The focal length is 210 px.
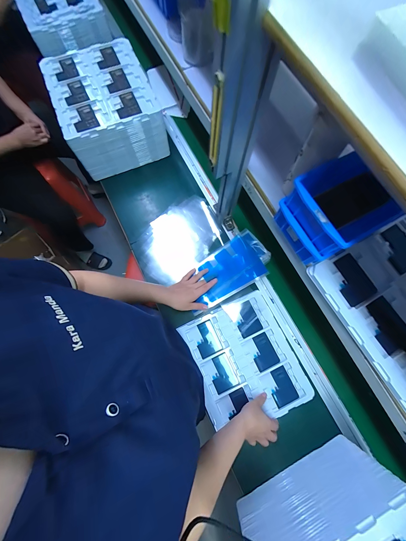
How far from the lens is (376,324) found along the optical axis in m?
0.40

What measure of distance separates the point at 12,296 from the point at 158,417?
194mm

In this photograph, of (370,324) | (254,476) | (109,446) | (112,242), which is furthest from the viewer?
(112,242)

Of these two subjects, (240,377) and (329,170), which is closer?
(329,170)

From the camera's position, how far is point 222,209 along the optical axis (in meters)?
0.62

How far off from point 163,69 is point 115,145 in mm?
474

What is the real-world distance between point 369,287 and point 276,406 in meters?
0.39

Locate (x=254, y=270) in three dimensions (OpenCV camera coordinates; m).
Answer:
(0.151, 0.001, 0.625)

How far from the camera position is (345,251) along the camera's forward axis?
43.2 centimetres

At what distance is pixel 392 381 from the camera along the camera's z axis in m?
0.37

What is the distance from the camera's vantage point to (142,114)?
60.2cm

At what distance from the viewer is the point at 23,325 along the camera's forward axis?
0.19 meters

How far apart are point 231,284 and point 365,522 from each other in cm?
50.2

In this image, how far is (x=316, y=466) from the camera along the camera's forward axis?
1.659ft

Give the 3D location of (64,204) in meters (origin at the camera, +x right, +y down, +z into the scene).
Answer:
(-0.729, -0.348, 1.124)

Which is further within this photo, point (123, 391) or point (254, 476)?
point (254, 476)

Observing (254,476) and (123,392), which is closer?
(123,392)

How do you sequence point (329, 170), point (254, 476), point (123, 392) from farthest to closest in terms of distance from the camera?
point (254, 476) → point (329, 170) → point (123, 392)

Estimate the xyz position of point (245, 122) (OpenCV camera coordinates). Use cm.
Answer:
(7.1, -24.8, 35.7)

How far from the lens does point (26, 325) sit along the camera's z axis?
19.6 centimetres

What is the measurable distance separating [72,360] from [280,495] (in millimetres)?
588

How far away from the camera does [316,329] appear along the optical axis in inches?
30.77

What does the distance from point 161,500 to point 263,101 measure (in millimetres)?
516
